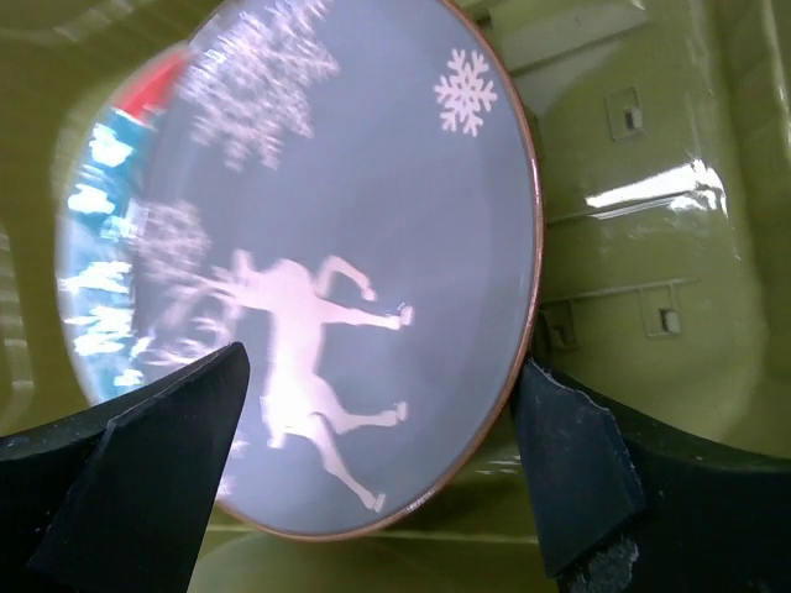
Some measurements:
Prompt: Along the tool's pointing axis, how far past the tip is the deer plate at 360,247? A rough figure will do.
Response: 4 cm.

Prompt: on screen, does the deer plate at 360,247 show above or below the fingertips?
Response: Above.

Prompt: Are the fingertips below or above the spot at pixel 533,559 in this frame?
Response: Above.

